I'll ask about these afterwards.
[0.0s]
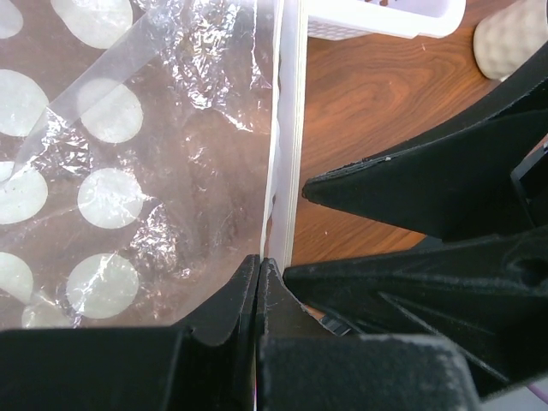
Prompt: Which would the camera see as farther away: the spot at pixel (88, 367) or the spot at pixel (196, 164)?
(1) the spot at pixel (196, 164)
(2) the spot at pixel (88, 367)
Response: (1) the spot at pixel (196, 164)

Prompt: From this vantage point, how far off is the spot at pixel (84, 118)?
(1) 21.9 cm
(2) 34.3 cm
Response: (1) 21.9 cm

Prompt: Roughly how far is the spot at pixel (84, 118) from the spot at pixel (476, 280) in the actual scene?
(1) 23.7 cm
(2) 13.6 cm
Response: (1) 23.7 cm

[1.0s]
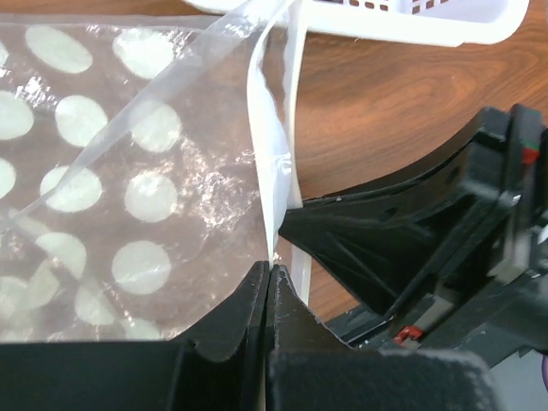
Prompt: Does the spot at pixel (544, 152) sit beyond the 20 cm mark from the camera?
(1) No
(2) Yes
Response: (1) No

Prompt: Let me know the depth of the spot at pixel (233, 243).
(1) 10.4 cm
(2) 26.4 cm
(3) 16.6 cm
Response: (2) 26.4 cm

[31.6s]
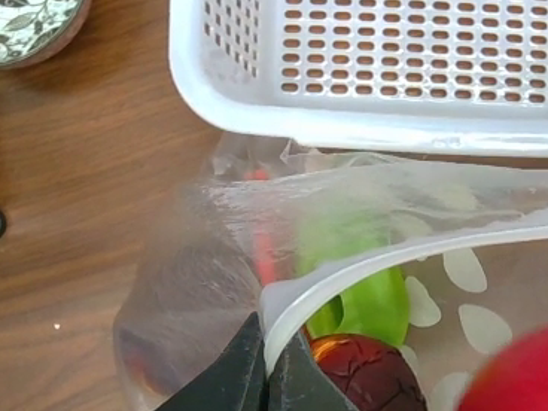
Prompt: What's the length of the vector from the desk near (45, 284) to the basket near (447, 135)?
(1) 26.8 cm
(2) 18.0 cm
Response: (1) 26.8 cm

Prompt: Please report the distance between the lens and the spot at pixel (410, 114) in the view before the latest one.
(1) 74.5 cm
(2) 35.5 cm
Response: (2) 35.5 cm

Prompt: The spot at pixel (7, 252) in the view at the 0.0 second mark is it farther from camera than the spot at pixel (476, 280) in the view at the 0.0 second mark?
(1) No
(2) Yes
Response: (2) Yes

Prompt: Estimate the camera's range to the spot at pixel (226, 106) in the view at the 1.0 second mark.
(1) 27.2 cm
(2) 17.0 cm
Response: (1) 27.2 cm

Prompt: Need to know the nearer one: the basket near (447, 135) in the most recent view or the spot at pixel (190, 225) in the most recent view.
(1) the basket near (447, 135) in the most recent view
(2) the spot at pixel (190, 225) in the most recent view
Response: (1) the basket near (447, 135) in the most recent view

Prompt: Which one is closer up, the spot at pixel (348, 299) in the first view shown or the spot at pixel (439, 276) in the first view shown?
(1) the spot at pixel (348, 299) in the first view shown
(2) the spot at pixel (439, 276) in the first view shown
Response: (2) the spot at pixel (439, 276) in the first view shown

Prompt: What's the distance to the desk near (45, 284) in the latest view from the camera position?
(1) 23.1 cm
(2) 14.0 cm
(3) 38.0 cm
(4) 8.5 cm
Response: (3) 38.0 cm

